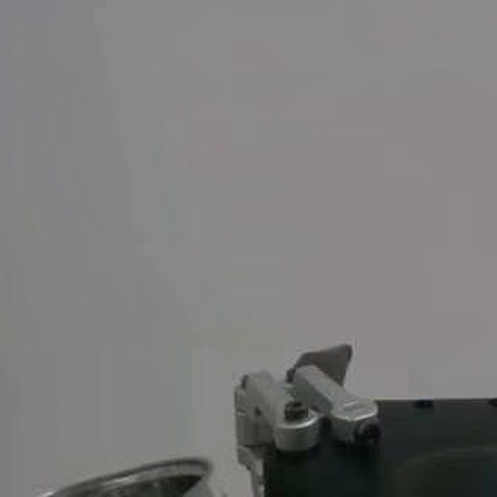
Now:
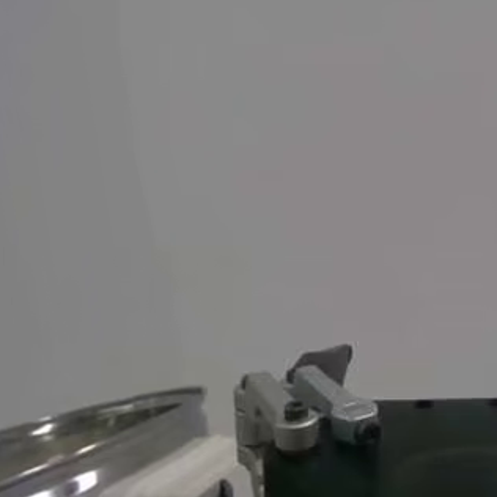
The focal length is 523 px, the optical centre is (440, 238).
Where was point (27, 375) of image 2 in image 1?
[27, 435]
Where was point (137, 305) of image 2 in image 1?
[137, 359]
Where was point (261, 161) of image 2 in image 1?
[258, 208]
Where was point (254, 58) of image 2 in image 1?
[247, 106]
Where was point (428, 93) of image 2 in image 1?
[423, 133]
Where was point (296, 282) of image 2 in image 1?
[297, 328]
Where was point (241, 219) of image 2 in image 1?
[240, 267]
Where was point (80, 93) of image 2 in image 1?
[74, 148]
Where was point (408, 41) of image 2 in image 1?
[400, 82]
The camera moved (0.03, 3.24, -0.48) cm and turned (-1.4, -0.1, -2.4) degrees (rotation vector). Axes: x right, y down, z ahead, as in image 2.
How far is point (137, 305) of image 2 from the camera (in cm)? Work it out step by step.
In image 1: (137, 359)
Lens distortion: small
Without the rotation = (137, 359) rotated by (1.4, 0.1, 2.4) degrees = (135, 333)
Disparity in y = 333 - 305 = 28 px
Pixels from centre = 333 - 238 = 95 px
Depth = (focal length * move down - pixels from centre * move ahead) / disparity = (523 * 3.24 - 95 * (-0.48)) / 28 = (1694.52 - (-45.6)) / 28 = 1740.12 / 28 = 62.1 cm
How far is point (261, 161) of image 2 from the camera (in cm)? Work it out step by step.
In image 1: (258, 208)
Lens distortion: small
Without the rotation = (258, 208) rotated by (1.4, 0.1, 2.4) degrees = (260, 188)
Disparity in y = 188 - 161 = 27 px
Pixels from centre = 188 - 238 = -50 px
Depth = (focal length * move down - pixels from centre * move ahead) / disparity = (523 * 3.24 - (-50) * (-0.48)) / 27 = (1694.52 - 24) / 27 = 1670.52 / 27 = 61.9 cm
